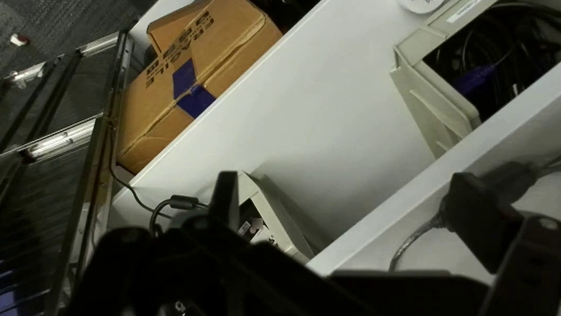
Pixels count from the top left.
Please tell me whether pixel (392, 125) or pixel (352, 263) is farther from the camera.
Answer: pixel (392, 125)
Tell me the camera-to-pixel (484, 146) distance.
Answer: 0.227 metres
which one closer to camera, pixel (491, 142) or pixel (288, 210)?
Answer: pixel (491, 142)
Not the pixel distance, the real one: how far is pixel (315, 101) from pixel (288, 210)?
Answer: 0.200 metres
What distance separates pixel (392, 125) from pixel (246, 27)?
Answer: 0.286 metres
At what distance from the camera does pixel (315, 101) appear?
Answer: 0.574 metres
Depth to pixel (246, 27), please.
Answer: 0.633 metres
